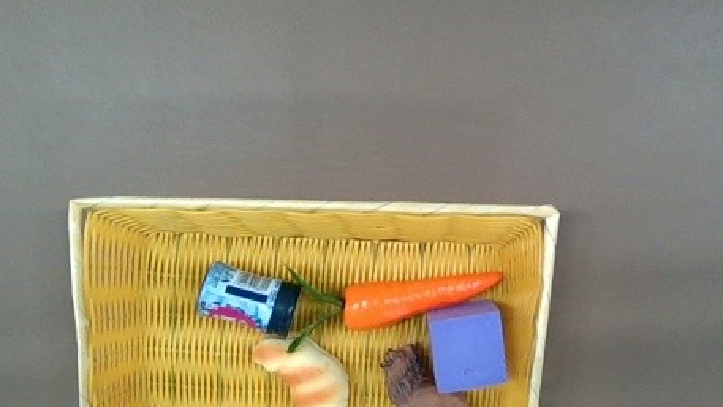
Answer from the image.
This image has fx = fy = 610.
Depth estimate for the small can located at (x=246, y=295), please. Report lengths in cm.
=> ~51.0 centimeters.
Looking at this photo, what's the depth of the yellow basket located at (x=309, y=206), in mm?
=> ~477 millimeters.
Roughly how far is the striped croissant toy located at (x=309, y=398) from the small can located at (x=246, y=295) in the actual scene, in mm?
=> ~106 millimeters.
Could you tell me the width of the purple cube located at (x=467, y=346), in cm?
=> ~6.2 centimeters.
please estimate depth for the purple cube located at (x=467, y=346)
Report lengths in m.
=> ~0.505 meters.
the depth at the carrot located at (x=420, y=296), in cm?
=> ~53.1 centimeters.
